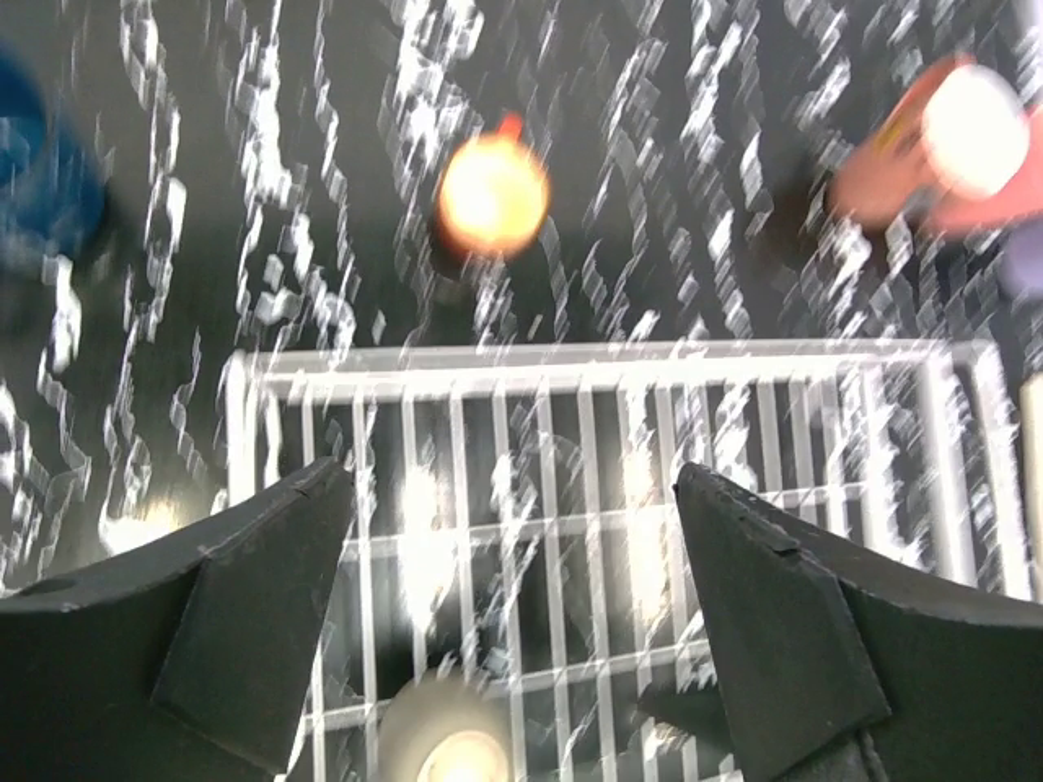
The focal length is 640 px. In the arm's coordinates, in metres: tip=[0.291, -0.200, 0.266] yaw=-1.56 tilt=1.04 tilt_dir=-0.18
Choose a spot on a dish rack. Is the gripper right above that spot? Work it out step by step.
Dish rack: pixel (512, 557)
Going straight down, the gripper lands at: (388, 485)
Error right in the picture ≈ 0.080 m
Error up in the picture ≈ -0.045 m
Picture right, in the arm's axes = (cos(yaw), sin(yaw)) = (cos(-1.56), sin(-1.56)) = (0.011, -1.000)
Picture up, in the arm's axes = (-sin(yaw), cos(yaw)) = (1.000, 0.011)
Move = error right × picture right + error up × picture up = 0.080 × (0.011, -1.000) + (-0.045) × (1.000, 0.011) = (-0.044, -0.080) m
Target = tip + move = (0.291, -0.200) + (-0.044, -0.080) = (0.247, -0.280) m
Distance to move = √((-0.044)² + (-0.080)²) = 0.091 m
Lined up (within 0.02 m)? 0.091 ≥ 0.02, so no
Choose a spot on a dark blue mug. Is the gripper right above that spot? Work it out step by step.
Dark blue mug: pixel (52, 191)
Going straight down, the gripper lands at: (388, 485)
Error right in the picture ≈ -0.168 m
Error up in the picture ≈ 0.132 m
Picture right, in the arm's axes = (cos(yaw), sin(yaw)) = (cos(-1.56), sin(-1.56)) = (0.011, -1.000)
Picture up, in the arm's axes = (-sin(yaw), cos(yaw)) = (1.000, 0.011)
Move = error right × picture right + error up × picture up = -0.168 × (0.011, -1.000) + 0.132 × (1.000, 0.011) = (0.130, 0.169) m
Target = tip + move = (0.291, -0.200) + (0.130, 0.169) = (0.421, -0.031) m
Distance to move = √(0.130² + 0.169²) = 0.213 m
Lined up (within 0.02 m)? 0.213 ≥ 0.02, so no
